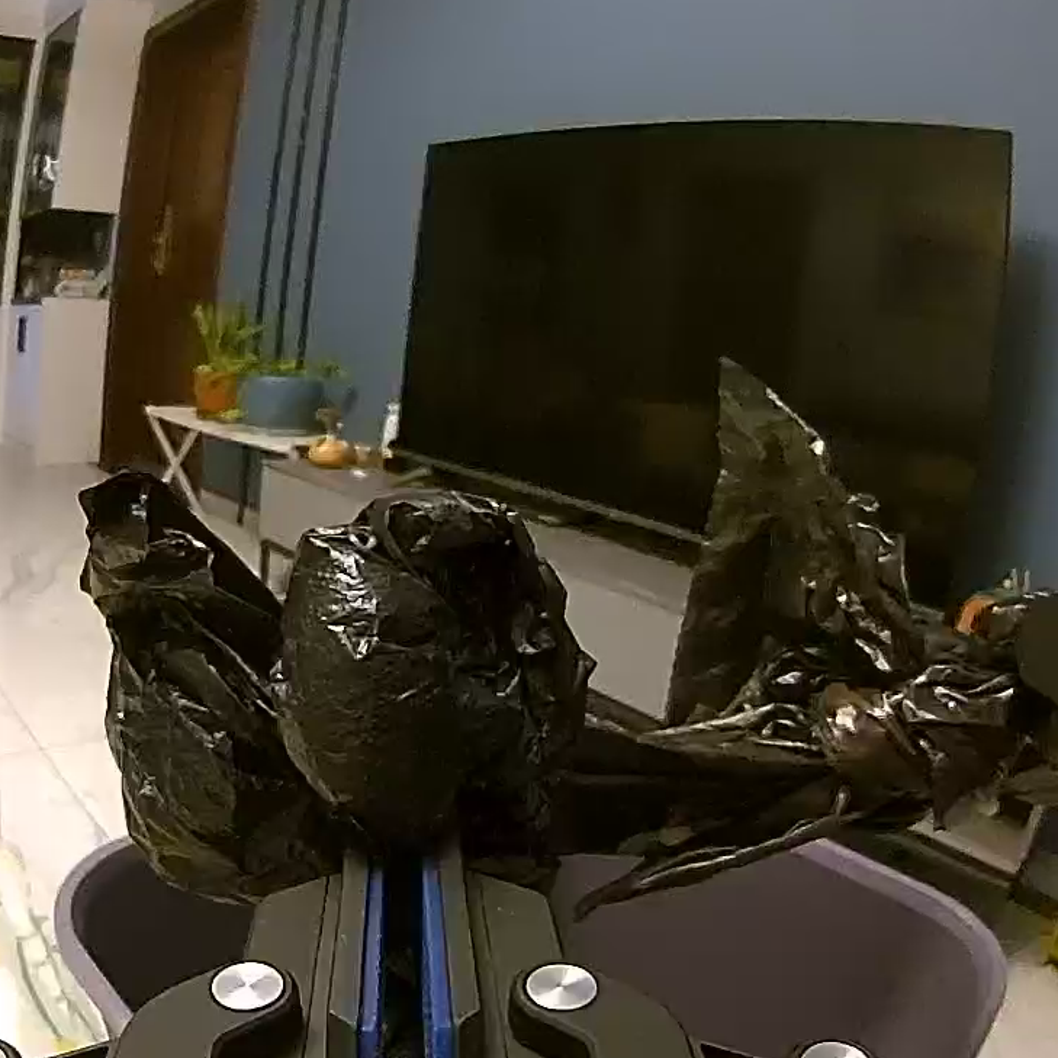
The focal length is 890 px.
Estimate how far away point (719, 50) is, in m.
1.50
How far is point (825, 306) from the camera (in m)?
1.33
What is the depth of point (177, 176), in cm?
343.6
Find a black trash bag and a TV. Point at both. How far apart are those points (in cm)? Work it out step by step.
Black trash bag: pixel (439, 666), depth ≈ 10.3 cm
TV: pixel (592, 267), depth ≈ 170.6 cm
Gap in the image plane ≈ 79.8 cm
Depth gap = 170.6 - 10.3 = 160.3 cm
Total distance = sqrt(gap in the image plane^2 + depth gap^2) = sqrt(79.8^2 + 160.3^2) = 179.1 cm
